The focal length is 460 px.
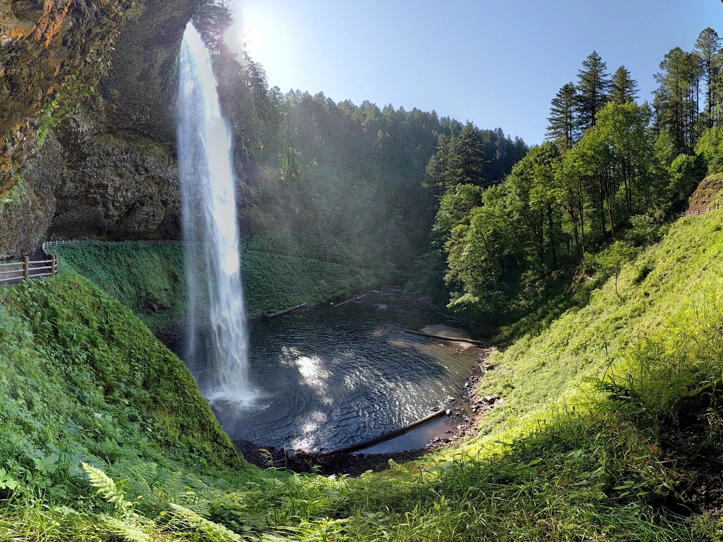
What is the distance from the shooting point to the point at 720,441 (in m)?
3.93

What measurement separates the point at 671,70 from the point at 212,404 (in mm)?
39994

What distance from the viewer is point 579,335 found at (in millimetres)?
14009

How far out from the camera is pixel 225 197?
2784cm

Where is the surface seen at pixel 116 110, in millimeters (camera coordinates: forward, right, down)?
(17228, -9529, -6249)

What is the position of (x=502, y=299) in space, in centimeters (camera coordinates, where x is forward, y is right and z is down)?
(2264, 682, 128)

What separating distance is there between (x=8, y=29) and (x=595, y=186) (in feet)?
78.1

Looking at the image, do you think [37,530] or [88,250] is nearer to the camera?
[37,530]

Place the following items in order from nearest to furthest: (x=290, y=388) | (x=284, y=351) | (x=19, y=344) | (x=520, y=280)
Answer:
(x=19, y=344) < (x=290, y=388) < (x=284, y=351) < (x=520, y=280)

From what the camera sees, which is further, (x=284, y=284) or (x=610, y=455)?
(x=284, y=284)

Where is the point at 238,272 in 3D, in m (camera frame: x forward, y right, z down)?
(25.31, -6.78, -0.02)

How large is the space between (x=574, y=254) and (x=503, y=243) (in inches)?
136

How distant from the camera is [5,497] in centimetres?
402

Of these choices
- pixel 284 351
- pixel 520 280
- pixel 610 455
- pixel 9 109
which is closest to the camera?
pixel 610 455

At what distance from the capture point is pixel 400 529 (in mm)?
3374

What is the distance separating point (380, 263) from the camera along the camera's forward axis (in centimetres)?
4149

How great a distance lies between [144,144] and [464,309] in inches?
686

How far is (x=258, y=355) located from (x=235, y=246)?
31.6ft

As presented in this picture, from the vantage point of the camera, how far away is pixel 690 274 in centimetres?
1142

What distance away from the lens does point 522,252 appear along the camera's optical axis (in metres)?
25.7

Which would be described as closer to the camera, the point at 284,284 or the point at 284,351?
the point at 284,351

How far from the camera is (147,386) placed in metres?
9.15

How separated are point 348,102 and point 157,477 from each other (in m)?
56.0
